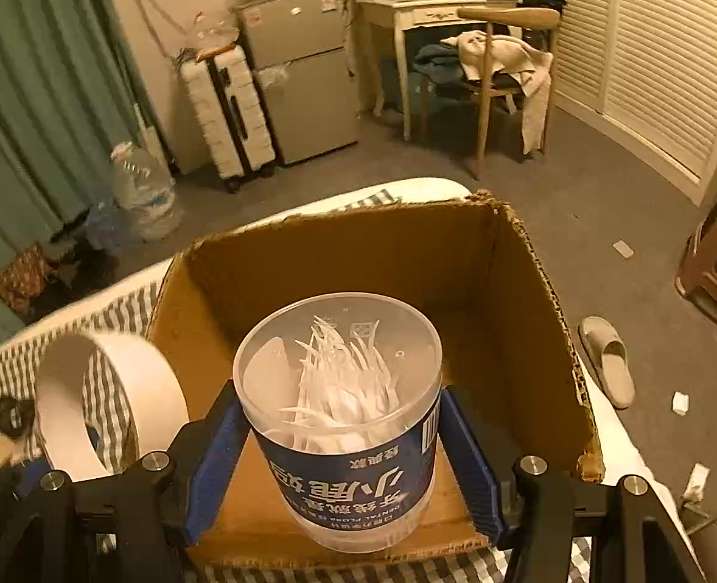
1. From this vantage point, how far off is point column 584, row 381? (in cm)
18.5
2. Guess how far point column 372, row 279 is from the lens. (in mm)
331
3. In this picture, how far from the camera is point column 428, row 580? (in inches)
9.5
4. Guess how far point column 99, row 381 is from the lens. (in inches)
14.9
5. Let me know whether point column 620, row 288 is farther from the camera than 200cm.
No
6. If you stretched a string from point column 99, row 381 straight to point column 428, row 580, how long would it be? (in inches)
16.8
